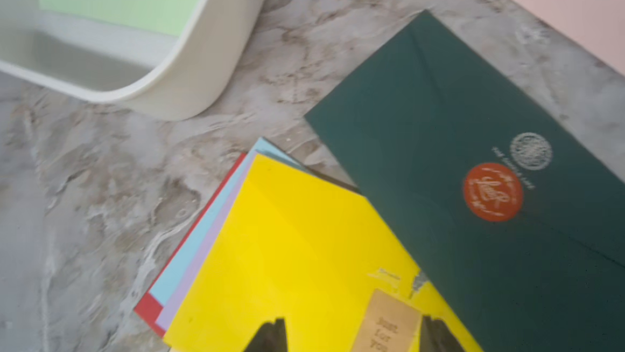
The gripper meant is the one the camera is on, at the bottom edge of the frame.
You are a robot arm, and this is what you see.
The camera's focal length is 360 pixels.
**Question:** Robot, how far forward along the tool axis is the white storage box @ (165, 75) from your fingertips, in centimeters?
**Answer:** About 13.0 centimeters.

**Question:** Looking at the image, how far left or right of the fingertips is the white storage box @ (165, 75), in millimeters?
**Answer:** 107 millimeters to the left.

